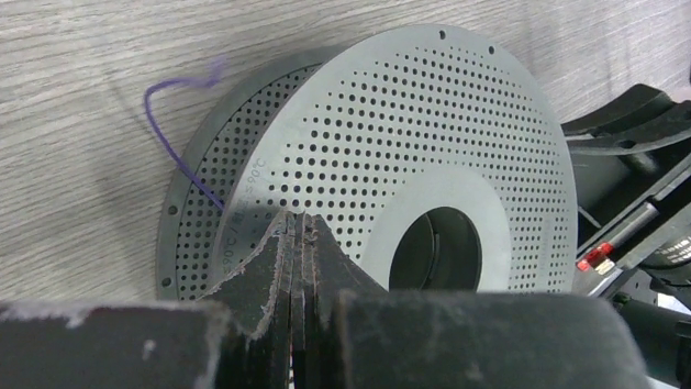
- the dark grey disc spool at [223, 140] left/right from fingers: 1.3 in to the left
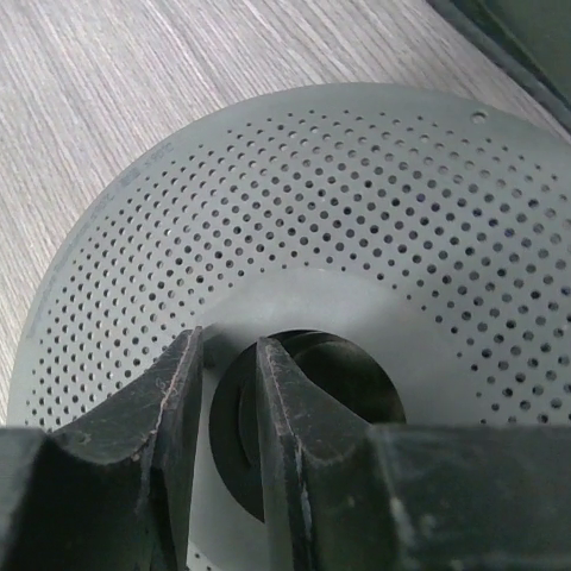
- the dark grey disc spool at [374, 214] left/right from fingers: 1.5 in to the right
